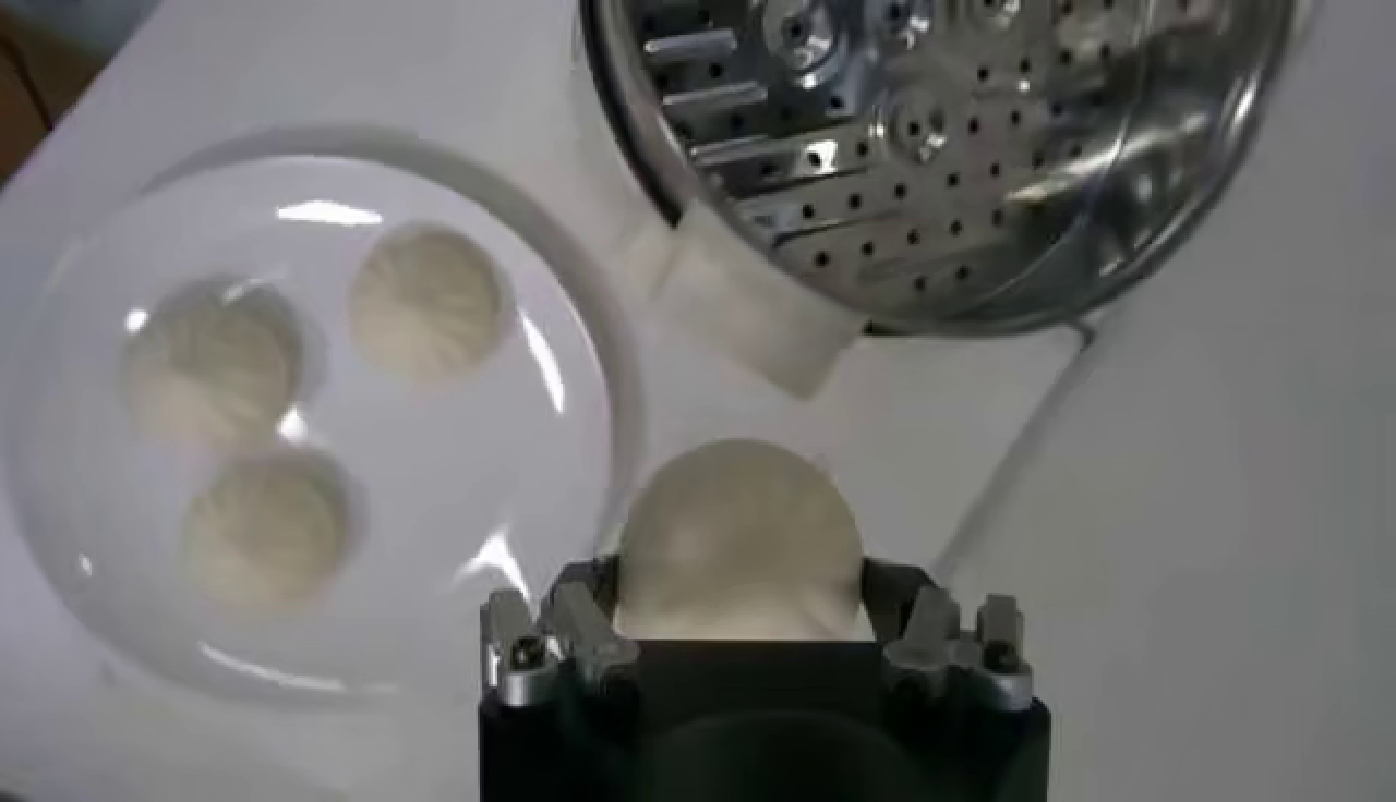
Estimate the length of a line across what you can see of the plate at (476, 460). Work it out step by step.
Physical span ≈ 33.9 cm
Opposite edges: (297, 157), (317, 697)
Apparent span = √((317 - 297)² + (697 - 157)²) = 540 px
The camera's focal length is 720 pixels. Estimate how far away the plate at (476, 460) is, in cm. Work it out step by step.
Depth = focal length × physical span / apparent span = 720 × 33.9 / 540 = 45.2 cm
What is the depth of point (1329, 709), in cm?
46.5
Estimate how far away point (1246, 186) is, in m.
0.551
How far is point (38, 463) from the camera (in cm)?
39.5
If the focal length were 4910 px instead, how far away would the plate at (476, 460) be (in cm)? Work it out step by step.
Depth = focal length × physical span / apparent span = 4910 × 33.9 / 540 = 308.2 cm
